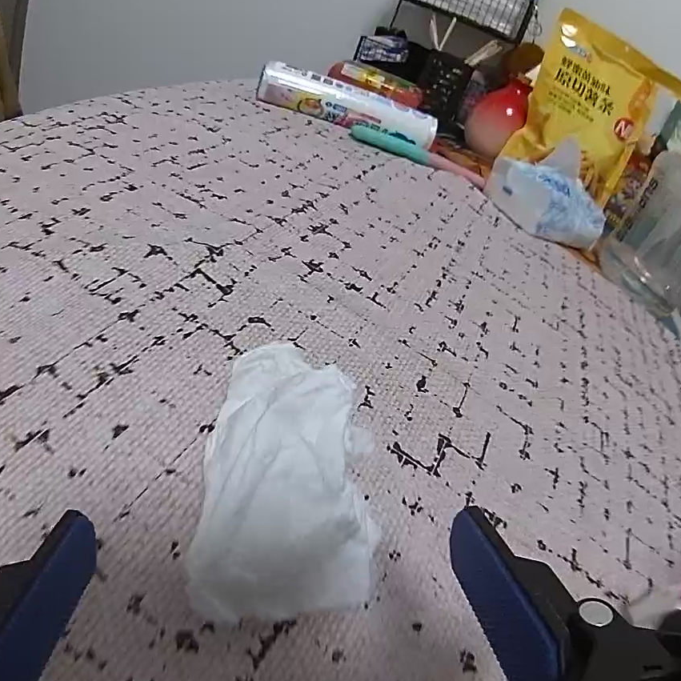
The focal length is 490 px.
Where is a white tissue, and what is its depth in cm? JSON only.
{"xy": [286, 534], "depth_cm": 12.6}
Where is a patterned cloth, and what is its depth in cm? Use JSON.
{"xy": [1, 333], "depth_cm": 17.9}
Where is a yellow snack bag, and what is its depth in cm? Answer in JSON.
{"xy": [597, 87], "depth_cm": 47.1}
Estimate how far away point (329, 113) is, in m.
0.474
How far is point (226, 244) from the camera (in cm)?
26.2
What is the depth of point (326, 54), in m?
0.892
